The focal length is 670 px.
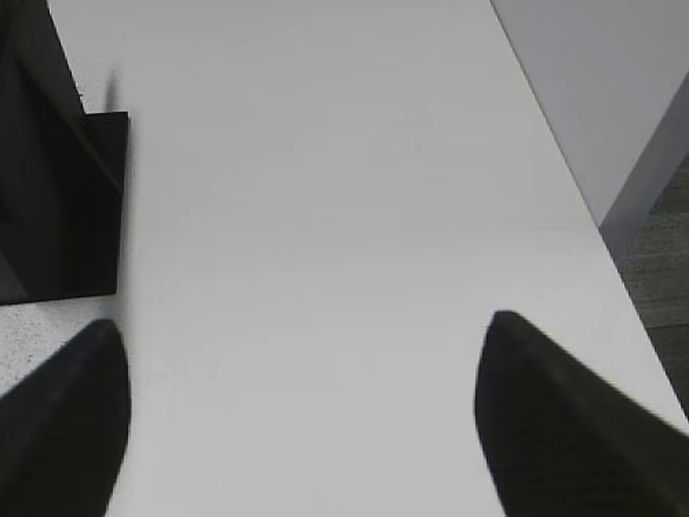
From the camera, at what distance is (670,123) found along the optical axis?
0.368m

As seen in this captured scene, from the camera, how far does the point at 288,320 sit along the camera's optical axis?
0.391 meters

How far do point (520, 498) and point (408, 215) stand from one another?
0.337 metres

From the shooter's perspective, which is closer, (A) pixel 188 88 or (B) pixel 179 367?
(B) pixel 179 367

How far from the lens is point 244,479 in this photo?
1.112ft

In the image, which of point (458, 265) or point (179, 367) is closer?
point (179, 367)

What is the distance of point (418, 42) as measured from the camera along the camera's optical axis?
539mm

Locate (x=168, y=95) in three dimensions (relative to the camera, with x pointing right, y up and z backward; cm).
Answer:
(-13.1, 12.1, -49.5)

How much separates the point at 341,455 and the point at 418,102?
268mm

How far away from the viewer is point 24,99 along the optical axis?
0.351 meters

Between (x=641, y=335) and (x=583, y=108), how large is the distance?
0.492 ft

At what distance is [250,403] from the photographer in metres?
0.361

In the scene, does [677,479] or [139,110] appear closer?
[677,479]

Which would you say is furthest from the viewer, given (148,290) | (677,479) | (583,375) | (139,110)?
(139,110)

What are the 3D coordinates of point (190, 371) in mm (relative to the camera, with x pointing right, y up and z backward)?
(-84, -62, -370)

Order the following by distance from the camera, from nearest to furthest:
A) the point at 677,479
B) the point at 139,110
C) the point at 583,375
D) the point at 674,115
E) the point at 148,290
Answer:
the point at 677,479 → the point at 583,375 → the point at 674,115 → the point at 148,290 → the point at 139,110

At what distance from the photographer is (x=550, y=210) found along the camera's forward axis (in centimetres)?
44.5

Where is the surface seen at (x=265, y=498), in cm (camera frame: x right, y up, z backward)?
(-3.9, -11.7, -33.4)

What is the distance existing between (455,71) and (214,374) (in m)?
0.300

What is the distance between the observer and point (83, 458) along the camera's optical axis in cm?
9.7

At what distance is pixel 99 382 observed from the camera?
0.103 m

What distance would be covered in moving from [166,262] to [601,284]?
26.3 cm

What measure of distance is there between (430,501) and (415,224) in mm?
169
